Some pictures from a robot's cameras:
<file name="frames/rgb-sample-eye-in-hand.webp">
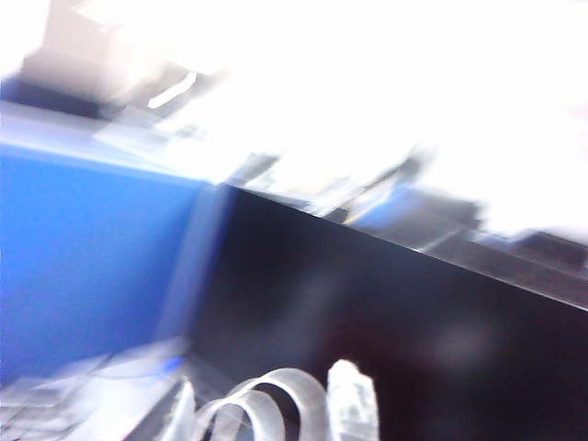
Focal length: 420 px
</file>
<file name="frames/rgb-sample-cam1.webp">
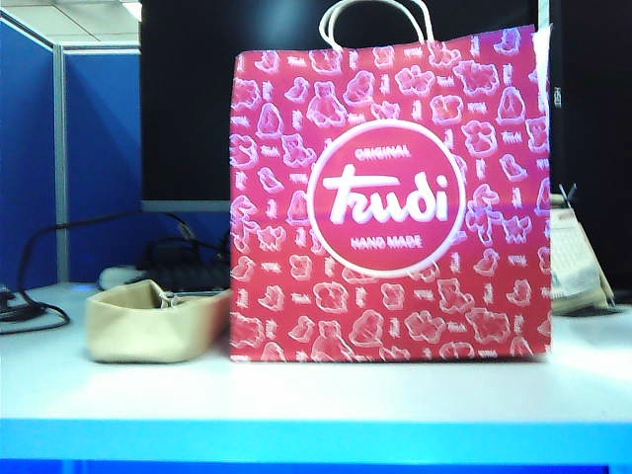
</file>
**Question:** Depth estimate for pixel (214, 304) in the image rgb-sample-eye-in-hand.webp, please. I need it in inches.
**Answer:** about 27.3 in

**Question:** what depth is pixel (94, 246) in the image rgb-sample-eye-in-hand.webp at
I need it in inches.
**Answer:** about 32.4 in

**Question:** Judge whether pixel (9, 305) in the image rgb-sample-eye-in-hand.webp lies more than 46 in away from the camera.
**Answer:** no

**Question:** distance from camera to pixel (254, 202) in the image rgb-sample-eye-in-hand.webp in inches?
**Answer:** about 26.2 in

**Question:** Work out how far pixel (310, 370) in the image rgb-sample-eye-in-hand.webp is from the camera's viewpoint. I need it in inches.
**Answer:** about 24.6 in

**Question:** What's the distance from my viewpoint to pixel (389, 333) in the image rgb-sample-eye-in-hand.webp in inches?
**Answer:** about 22.8 in

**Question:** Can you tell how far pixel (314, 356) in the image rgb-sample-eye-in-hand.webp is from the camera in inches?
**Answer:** about 24.5 in

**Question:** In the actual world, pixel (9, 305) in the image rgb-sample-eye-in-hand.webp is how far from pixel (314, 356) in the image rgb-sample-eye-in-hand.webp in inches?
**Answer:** about 21.3 in

